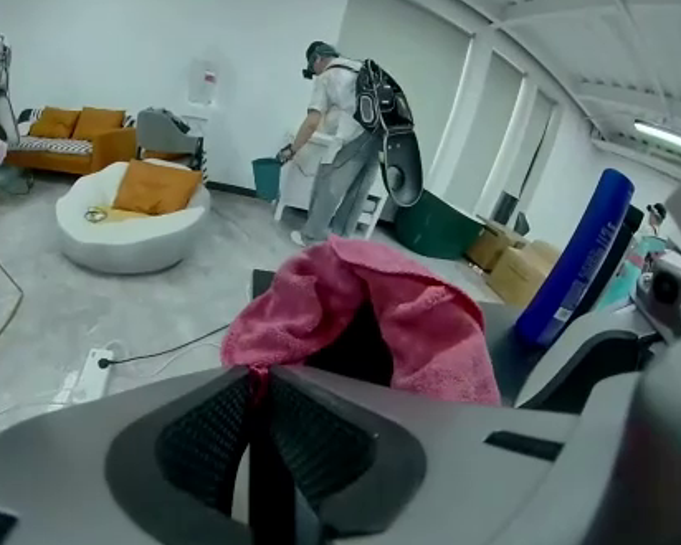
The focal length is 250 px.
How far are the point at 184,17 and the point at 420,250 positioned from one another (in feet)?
11.029

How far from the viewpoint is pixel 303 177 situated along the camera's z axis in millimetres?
2071

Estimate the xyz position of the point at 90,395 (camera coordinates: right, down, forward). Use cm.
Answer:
(-78.1, 45.9, 52.6)

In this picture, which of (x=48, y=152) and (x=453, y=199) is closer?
(x=48, y=152)

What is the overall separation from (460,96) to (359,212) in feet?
7.024

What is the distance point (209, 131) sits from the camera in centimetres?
197.4

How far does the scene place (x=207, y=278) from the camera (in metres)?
1.246

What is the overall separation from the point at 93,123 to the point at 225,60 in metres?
1.501

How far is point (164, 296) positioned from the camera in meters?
1.009

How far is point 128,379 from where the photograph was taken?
2.141ft

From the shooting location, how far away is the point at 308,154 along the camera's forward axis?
192.6 centimetres

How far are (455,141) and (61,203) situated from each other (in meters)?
3.784

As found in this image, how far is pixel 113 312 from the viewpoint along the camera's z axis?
0.796m

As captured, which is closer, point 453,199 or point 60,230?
point 60,230

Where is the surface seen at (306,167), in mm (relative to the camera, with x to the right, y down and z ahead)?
(-258, -890, 1994)

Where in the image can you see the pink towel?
(425,326)

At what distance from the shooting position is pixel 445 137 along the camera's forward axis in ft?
9.366

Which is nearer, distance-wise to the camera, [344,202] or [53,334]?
[53,334]
